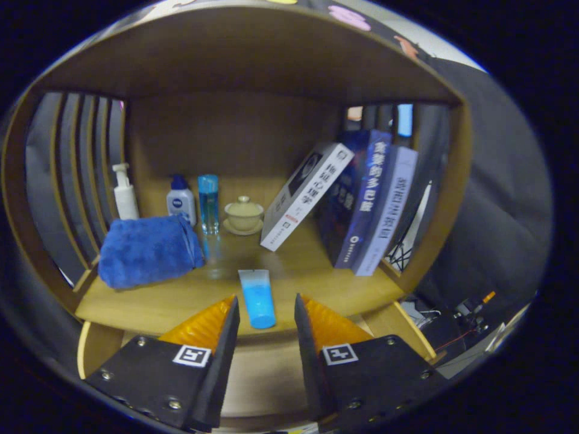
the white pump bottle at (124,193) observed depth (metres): 0.291
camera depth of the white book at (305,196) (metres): 0.326
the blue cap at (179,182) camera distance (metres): 0.367
